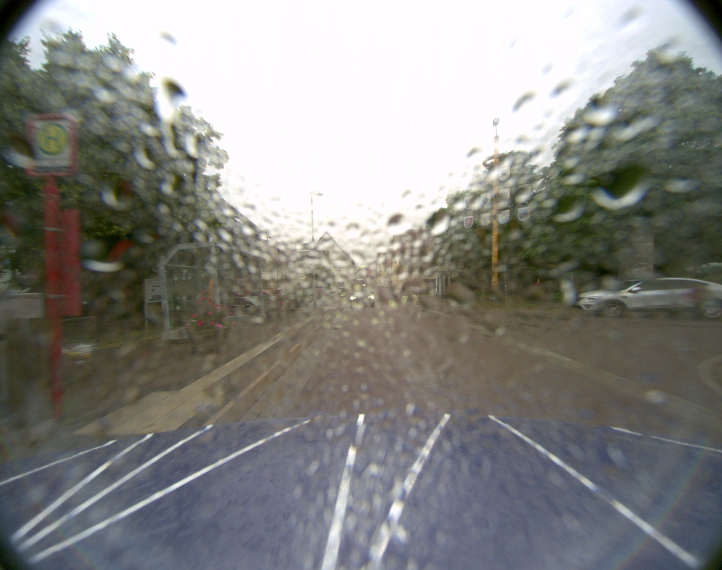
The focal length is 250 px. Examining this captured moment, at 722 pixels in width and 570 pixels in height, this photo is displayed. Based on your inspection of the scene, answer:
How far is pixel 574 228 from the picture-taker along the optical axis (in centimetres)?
1400

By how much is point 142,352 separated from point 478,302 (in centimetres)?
1853

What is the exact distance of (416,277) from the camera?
37.3 meters

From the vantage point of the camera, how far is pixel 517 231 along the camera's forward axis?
2733cm

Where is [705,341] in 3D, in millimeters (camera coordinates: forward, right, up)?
(6558, 8885, -1392)

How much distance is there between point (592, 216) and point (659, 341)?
10.9m

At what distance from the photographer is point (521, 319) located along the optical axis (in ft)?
36.0

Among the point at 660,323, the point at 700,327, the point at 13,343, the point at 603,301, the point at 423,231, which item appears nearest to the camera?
the point at 13,343

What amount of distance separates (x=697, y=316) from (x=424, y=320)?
31.9 ft

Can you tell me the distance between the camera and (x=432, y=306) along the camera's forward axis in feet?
57.1

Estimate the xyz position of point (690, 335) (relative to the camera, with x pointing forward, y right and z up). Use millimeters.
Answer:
(7320, 9485, -1370)

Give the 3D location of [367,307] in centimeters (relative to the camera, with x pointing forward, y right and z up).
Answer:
(1859, 40, -141)

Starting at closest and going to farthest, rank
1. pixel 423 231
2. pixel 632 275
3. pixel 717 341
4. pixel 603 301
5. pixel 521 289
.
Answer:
pixel 717 341, pixel 603 301, pixel 632 275, pixel 521 289, pixel 423 231

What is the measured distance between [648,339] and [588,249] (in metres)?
9.15

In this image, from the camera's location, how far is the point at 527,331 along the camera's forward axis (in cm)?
843

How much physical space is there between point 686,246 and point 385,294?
2107 centimetres

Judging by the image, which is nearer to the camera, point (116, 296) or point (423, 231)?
point (116, 296)

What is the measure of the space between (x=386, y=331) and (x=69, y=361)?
7044mm

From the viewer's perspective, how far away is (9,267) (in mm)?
8463

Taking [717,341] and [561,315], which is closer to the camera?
[717,341]

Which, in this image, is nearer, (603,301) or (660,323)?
(660,323)

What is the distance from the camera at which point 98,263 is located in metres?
6.59

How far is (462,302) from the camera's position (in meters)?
18.7
